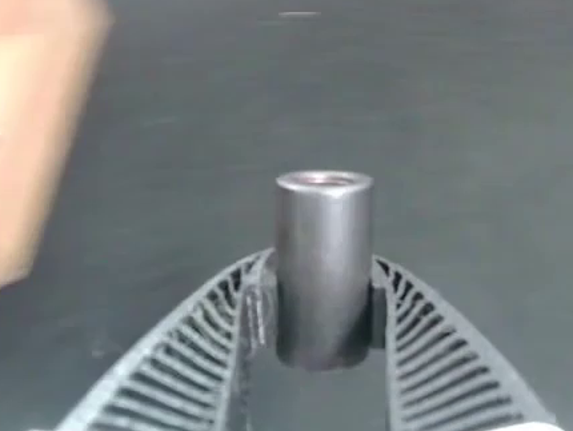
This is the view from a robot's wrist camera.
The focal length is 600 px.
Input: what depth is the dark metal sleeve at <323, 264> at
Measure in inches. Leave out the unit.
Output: 4.7
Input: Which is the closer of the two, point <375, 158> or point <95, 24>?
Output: point <375, 158>
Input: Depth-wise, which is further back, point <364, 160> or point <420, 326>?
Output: point <364, 160>
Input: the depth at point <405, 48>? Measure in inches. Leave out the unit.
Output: 11.5
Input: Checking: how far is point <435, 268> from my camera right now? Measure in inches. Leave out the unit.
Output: 8.8
